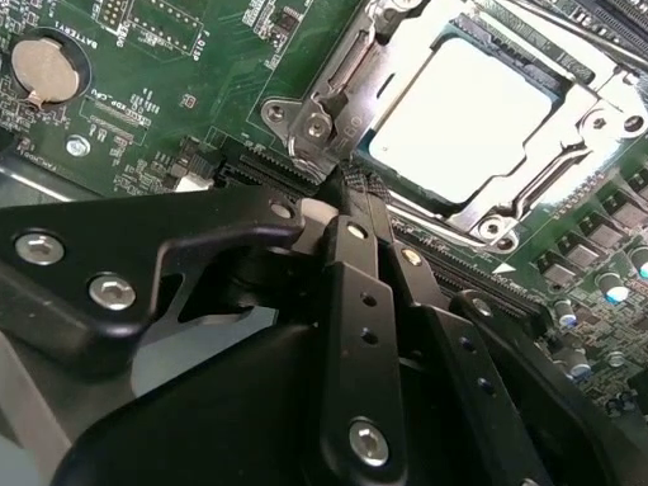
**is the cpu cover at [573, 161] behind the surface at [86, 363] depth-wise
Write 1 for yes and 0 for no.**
1

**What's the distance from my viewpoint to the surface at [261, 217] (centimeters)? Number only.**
10

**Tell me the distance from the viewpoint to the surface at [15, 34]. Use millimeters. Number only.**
145

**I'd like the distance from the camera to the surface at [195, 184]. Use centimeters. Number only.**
15

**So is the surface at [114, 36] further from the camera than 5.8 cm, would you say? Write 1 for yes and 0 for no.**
1

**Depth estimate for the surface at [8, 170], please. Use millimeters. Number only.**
168

